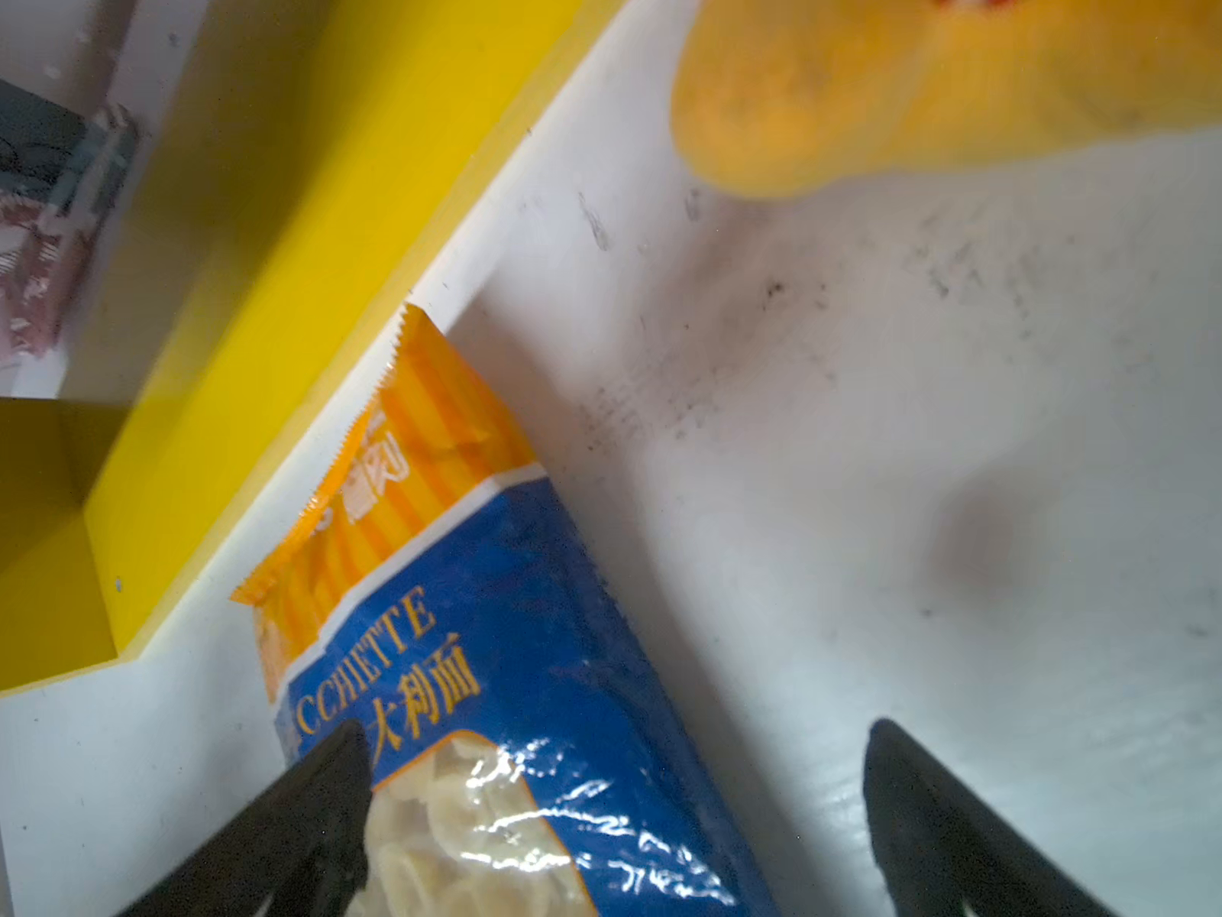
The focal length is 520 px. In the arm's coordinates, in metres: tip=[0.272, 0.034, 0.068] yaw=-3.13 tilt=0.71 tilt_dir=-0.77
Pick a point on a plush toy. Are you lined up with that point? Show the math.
Plush toy: at (920, 79)
Going straight down, the gripper lands at: (717, 650)
Gap right in the image ≈ 0.050 m
Gap up in the image ≈ 0.099 m
Image right, in the arm's axes = (cos(yaw), sin(yaw)) = (cos(-3.13), sin(-3.13)) = (-1.000, -0.012)
Image up, in the arm's axes = (-sin(yaw), cos(yaw)) = (0.012, -1.000)
Move = gap right × image right + gap up × image up = 0.050 × (-1.000, -0.012) + 0.099 × (0.012, -1.000) = (-0.049, -0.100) m
New position = tip + move = (0.272, 0.034) + (-0.049, -0.100) = (0.223, -0.066) m
Length of the move = √((-0.049)² + (-0.100)²) = 0.111 m
Lined up (within 0.02 m)? 0.111 ≥ 0.02, so no
